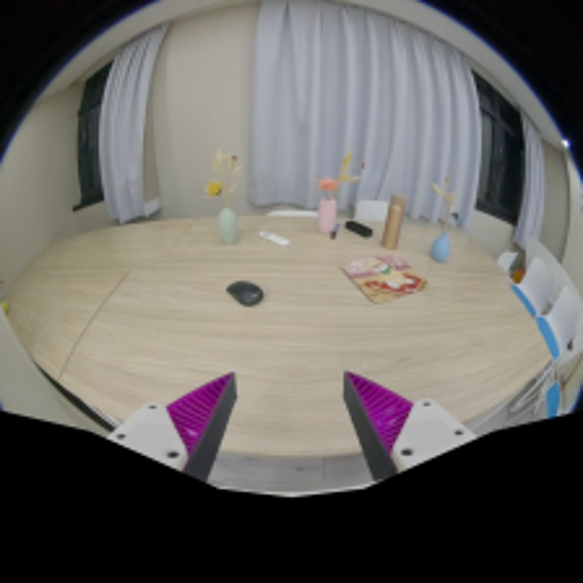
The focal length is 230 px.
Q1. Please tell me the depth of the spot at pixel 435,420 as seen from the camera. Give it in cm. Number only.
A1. 7.6

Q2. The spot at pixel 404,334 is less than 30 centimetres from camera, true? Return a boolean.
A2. false

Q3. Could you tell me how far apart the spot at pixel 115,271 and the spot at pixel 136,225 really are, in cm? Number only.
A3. 52.7

